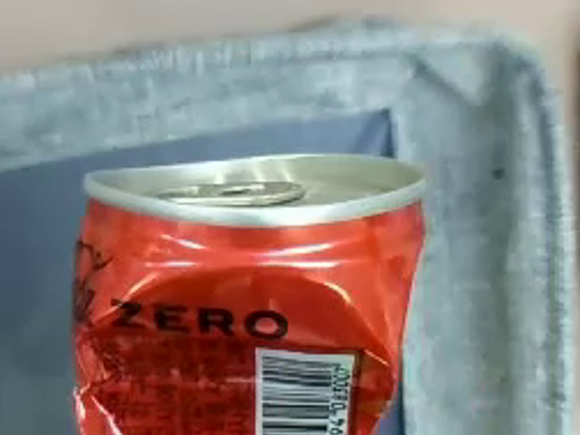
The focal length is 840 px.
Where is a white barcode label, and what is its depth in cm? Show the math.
Position in the image: (302, 390)
Opposite edges: (256, 426), (348, 426)
Size in pixels = 348 − 256 = 92 px
Physical size ≈ 1.3 cm
Distance = focal length × physical size ÷ size in pixels = 840 × 1.3 ÷ 92 = 11.9 cm
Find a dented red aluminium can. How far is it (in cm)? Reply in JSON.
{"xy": [240, 284], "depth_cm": 11.1}
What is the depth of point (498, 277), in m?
0.334
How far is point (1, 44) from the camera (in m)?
0.307
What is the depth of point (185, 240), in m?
0.110
